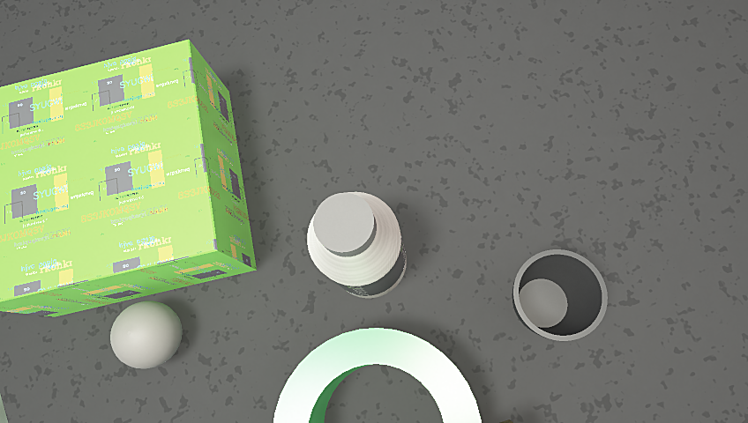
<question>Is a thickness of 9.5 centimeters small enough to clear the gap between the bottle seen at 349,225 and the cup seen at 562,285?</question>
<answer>Nope</answer>
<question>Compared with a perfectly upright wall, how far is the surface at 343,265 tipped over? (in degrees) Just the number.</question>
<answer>30</answer>
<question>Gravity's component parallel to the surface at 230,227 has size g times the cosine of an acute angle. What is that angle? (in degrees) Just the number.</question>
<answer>0</answer>
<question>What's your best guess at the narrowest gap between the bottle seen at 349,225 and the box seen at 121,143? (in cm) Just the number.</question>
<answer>5.3</answer>
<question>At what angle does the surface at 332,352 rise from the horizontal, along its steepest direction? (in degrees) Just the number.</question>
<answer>0</answer>
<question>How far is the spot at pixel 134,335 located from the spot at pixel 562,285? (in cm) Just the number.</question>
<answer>26.6</answer>
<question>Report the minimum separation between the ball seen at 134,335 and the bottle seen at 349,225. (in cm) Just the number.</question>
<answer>10.3</answer>
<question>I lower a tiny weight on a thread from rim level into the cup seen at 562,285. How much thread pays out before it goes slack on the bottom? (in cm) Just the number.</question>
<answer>5.0</answer>
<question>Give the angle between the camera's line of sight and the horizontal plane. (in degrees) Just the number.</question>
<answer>74</answer>
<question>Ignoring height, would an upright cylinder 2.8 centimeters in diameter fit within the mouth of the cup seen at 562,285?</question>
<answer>Yep</answer>
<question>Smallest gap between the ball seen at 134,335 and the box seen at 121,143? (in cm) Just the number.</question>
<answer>0.8</answer>
